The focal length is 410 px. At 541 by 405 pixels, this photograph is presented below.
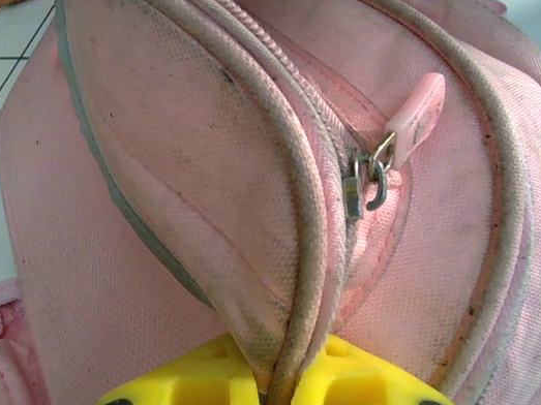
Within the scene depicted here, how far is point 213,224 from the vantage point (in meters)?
0.08

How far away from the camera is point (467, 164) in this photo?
0.09 metres

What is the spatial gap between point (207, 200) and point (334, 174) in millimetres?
25

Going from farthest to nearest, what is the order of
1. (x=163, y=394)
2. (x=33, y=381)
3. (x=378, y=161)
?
(x=33, y=381) > (x=378, y=161) > (x=163, y=394)

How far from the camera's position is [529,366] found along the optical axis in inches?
3.58

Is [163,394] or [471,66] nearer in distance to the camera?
[163,394]

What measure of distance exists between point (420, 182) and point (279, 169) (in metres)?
0.04

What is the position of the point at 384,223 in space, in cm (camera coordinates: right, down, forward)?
(2.4, 0.5, 8.9)

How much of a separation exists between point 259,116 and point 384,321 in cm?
5.0

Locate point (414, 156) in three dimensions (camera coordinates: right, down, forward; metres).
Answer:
(0.033, -0.011, 0.095)

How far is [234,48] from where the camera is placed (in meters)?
0.07

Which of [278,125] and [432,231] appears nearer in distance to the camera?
[278,125]

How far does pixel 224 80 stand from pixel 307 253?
3.4 centimetres

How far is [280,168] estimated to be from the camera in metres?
0.07

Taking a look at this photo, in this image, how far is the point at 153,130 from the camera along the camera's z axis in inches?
3.29

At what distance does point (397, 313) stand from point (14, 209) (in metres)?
0.16

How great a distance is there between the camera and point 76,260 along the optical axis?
14.6cm

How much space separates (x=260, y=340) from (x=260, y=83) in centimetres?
4.4

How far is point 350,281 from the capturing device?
0.271ft

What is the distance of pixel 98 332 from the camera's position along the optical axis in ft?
0.43

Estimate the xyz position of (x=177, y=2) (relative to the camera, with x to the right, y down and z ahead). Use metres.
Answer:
(-0.017, -0.036, 0.074)

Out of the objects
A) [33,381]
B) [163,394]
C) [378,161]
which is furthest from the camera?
[33,381]

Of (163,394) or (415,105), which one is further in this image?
(415,105)
